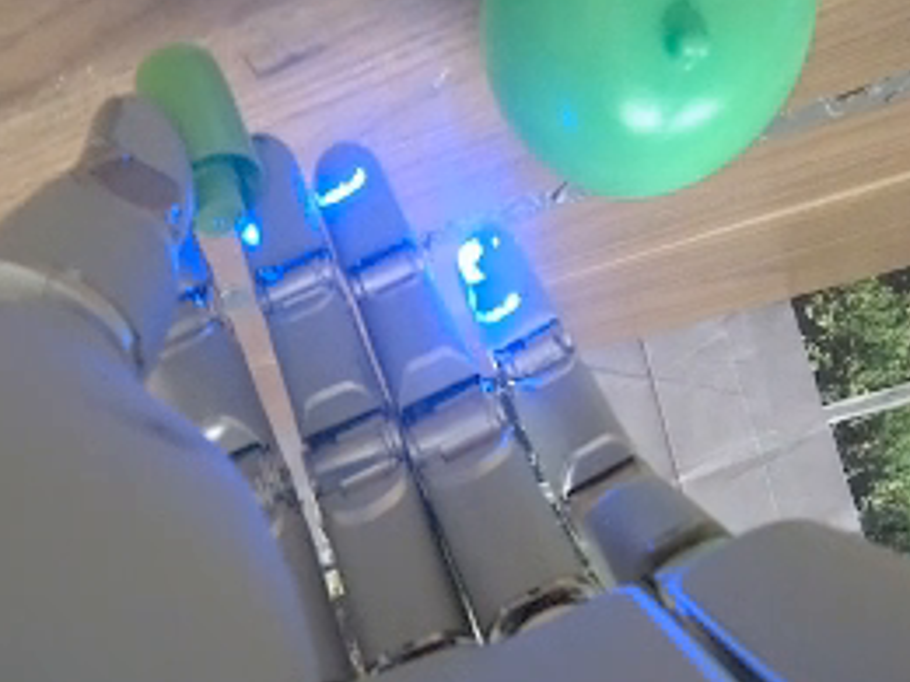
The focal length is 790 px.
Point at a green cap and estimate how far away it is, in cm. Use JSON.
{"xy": [201, 120], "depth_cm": 12.8}
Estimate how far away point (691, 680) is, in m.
0.07
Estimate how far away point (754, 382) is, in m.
0.54
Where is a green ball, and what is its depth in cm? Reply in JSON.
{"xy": [652, 1], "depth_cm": 14.9}
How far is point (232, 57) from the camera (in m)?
0.22
